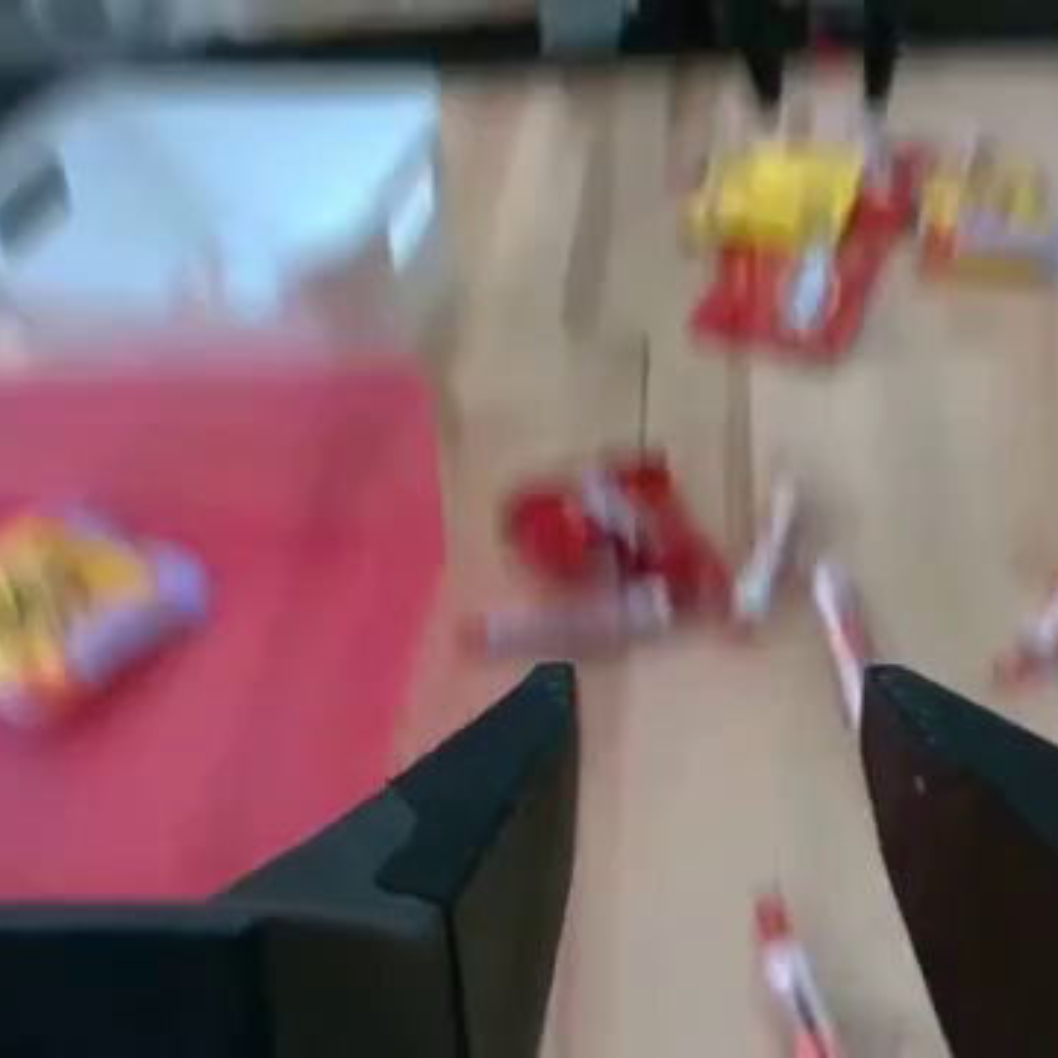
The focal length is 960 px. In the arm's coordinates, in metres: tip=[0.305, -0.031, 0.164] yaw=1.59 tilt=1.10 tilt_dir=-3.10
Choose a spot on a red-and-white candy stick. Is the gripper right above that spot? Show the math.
Red-and-white candy stick: pixel (841, 612)
Going straight down, the gripper lands: below the image
Gap right in the image ≈ 0.050 m
Gap up in the image ≈ 0.137 m
Image right, in the arm's axes = (cos(yaw), sin(yaw)) = (cos(1.59), sin(1.59)) = (-0.019, 1.000)
Image up, in the arm's axes = (-sin(yaw), cos(yaw)) = (-1.000, -0.019)
Move = gap right · image right + gap up · image up = 0.050 · (-0.019, 1.000) + 0.137 · (-1.000, -0.019) = (-0.138, 0.047) m
New position = tip + move = (0.305, -0.031) + (-0.138, 0.047) = (0.167, 0.016) m
Distance to move = √((-0.138)² + 0.047²) = 0.146 m
Lined up (within 0.02 m)? 0.146 ≥ 0.02, so no
